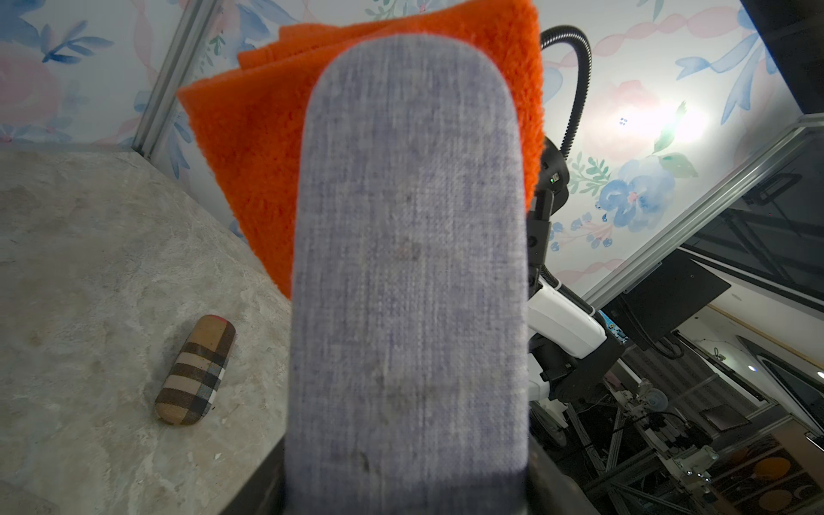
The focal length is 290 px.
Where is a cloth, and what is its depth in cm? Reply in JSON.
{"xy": [407, 431], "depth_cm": 6.2}
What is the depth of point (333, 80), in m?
0.070
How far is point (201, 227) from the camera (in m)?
0.618
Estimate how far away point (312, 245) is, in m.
0.066
